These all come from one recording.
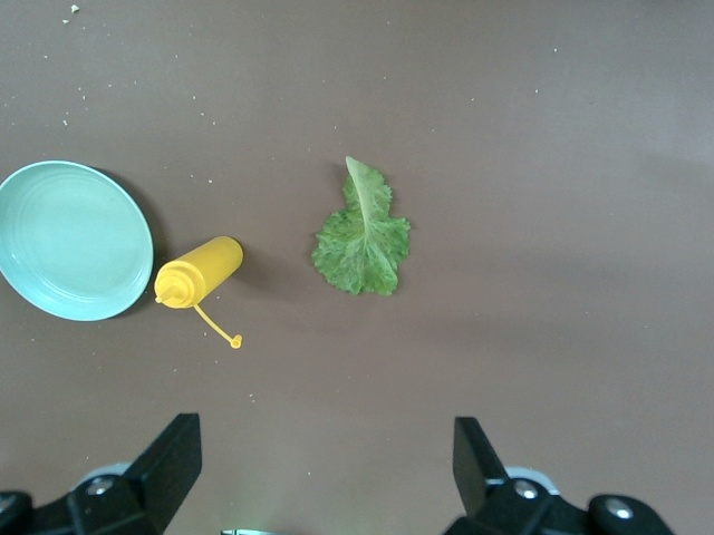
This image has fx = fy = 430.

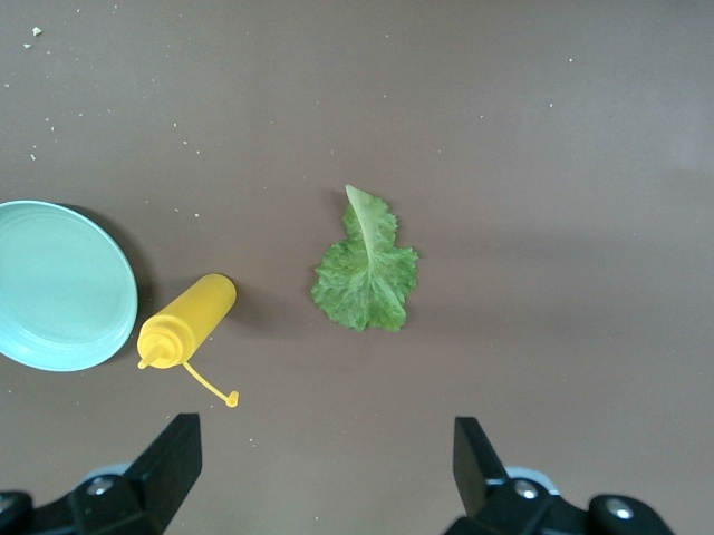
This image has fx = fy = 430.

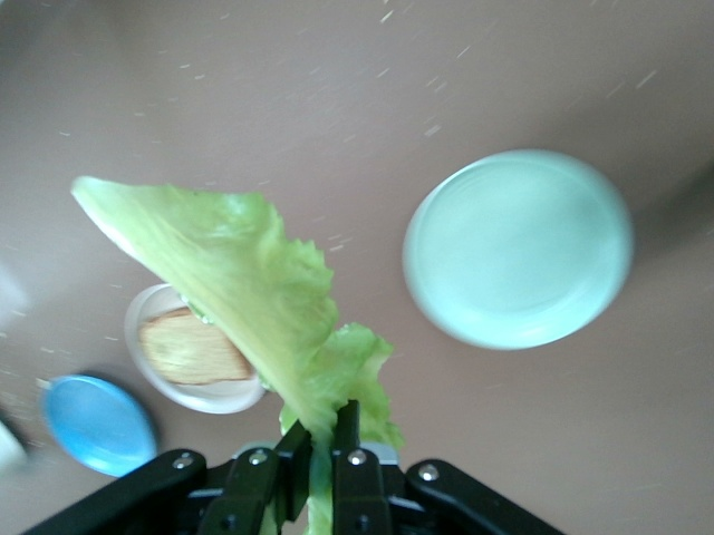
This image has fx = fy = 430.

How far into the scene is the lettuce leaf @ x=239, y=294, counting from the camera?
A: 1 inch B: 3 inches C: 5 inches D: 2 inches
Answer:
C
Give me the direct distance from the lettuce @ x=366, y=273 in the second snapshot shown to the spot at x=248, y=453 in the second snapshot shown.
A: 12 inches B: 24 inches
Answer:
A
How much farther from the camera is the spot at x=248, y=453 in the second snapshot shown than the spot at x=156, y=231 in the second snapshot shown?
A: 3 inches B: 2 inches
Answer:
A
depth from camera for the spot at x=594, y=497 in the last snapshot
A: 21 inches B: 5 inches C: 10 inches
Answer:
A
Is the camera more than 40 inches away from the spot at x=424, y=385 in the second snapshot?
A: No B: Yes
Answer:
A
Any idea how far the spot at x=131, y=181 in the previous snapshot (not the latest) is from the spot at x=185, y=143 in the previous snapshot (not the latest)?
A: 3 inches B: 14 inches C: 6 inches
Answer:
A
